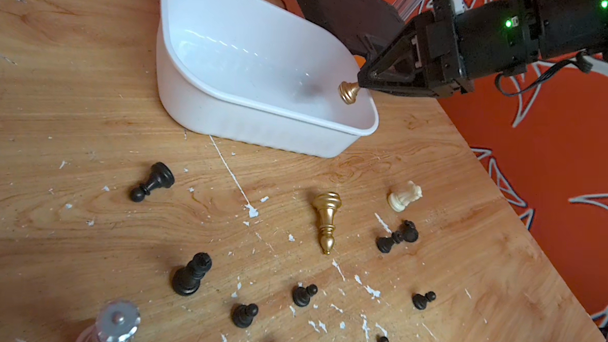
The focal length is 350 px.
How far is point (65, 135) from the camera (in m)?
0.262
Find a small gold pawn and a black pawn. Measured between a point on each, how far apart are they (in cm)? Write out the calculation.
Small gold pawn: at (328, 202), depth ≈ 34.6 cm
Black pawn: at (159, 180), depth ≈ 27.0 cm
Offset in the image plane ≈ 14.1 cm
Depth offset = 34.6 - 27.0 = 7.6 cm
Straight-line distance = √(offset in the image plane² + depth offset²) = √(14.1² + 7.6²) = 16.0 cm
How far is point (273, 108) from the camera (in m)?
0.307
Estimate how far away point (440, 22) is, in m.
0.294
